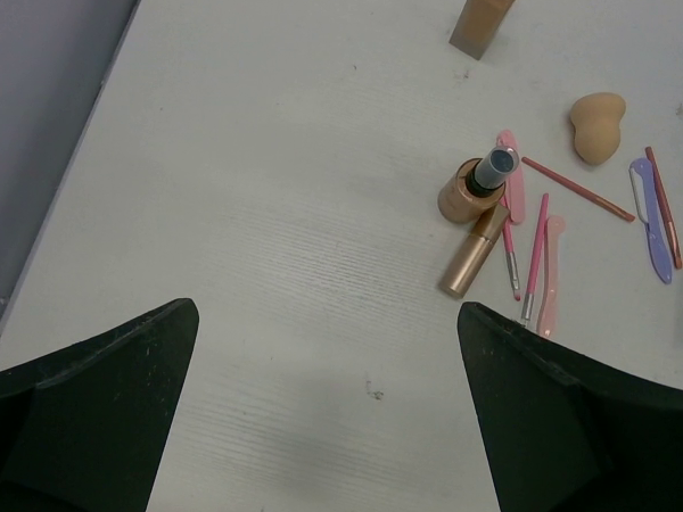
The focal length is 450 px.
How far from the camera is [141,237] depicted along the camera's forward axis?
1.132ft

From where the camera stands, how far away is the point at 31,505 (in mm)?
74

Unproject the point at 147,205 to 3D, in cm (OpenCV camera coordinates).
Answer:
(-15.3, -4.0, 35.0)

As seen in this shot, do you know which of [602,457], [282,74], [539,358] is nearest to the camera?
[602,457]

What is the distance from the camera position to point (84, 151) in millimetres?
356

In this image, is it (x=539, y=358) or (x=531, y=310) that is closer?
(x=539, y=358)

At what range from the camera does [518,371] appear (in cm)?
10.0

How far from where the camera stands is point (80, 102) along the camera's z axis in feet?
1.24

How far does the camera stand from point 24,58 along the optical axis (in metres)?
0.33

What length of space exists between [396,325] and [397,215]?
0.09m

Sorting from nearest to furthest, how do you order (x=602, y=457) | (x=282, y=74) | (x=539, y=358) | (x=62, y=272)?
(x=602, y=457) < (x=539, y=358) < (x=62, y=272) < (x=282, y=74)

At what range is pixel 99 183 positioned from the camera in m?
0.35

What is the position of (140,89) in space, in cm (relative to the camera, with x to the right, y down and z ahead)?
(-16.6, -13.8, 36.6)

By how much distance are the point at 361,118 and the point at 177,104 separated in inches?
5.98

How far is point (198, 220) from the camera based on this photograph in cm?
34.9

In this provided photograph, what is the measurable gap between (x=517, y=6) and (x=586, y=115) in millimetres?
125

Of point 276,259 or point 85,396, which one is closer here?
point 85,396

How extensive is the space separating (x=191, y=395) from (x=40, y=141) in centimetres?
24.0

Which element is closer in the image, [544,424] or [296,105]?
[544,424]

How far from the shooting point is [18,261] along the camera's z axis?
14.05 inches

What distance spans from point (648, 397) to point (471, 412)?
28.4 centimetres

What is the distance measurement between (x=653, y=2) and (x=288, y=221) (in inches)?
15.01

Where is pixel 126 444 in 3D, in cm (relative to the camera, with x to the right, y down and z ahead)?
(-5.0, 4.4, 10.2)
